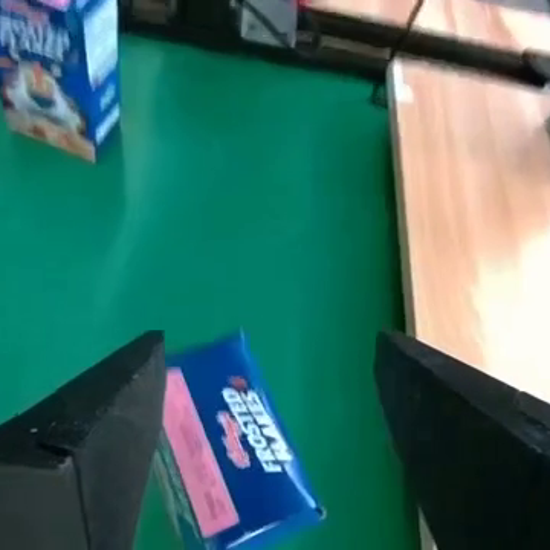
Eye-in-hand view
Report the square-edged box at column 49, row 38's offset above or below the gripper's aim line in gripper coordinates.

8.2 centimeters up

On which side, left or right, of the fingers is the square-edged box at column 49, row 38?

left

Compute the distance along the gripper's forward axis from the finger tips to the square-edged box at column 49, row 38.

approximately 22.2 centimeters

